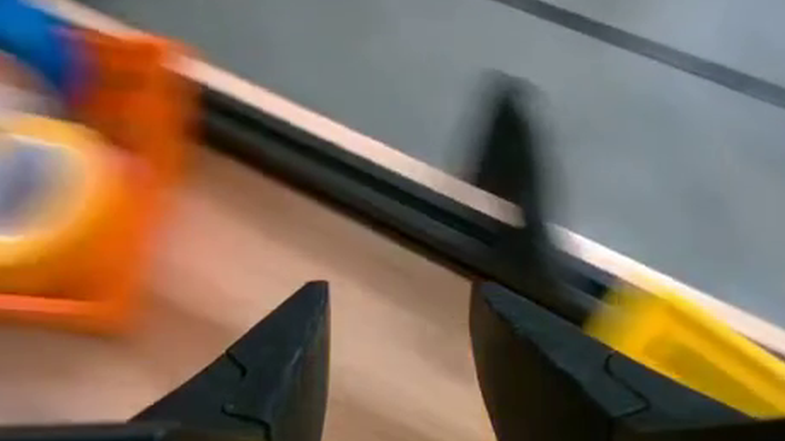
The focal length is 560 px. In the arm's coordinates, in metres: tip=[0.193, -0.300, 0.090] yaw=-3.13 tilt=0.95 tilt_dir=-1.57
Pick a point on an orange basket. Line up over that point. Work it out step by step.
Orange basket: pixel (133, 105)
Spot straight below the gripper: (381, 423)
Offset right in the image ≈ -0.093 m
Offset up in the image ≈ 0.101 m
Image right, in the arm's axes = (cos(yaw), sin(yaw)) = (cos(-3.13), sin(-3.13)) = (-1.000, -0.012)
Image up, in the arm's axes = (-sin(yaw), cos(yaw)) = (0.012, -1.000)
Move = offset right · image right + offset up · image up = -0.093 · (-1.000, -0.012) + 0.101 · (0.012, -1.000) = (0.094, -0.100) m
New position = tip + move = (0.193, -0.300) + (0.094, -0.100) = (0.287, -0.400) m
Distance to move = √(0.094² + (-0.100)²) = 0.137 m
Already lined up (within 0.02 m)? 0.137 ≥ 0.02, so no
